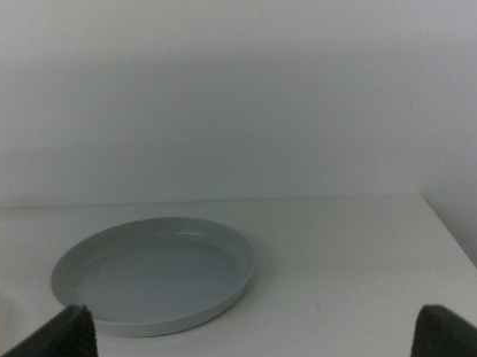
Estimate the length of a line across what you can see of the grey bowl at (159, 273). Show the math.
Physical size ≈ 18.2 cm
Opposite edges: (53, 291), (254, 262)
Size in the image = √((254 − 53)² + (291 − 262)²) = 203 px
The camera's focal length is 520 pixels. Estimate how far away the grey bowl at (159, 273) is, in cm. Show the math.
Depth = focal length × physical size / size in the image = 520 × 18.2 / 203 = 46.6 cm
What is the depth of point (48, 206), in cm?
67.4
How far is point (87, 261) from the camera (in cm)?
51.3
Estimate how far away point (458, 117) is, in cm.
61.2
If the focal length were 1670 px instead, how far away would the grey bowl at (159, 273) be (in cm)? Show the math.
Depth = focal length × physical size / size in the image = 1670 × 18.2 / 203 = 149.7 cm
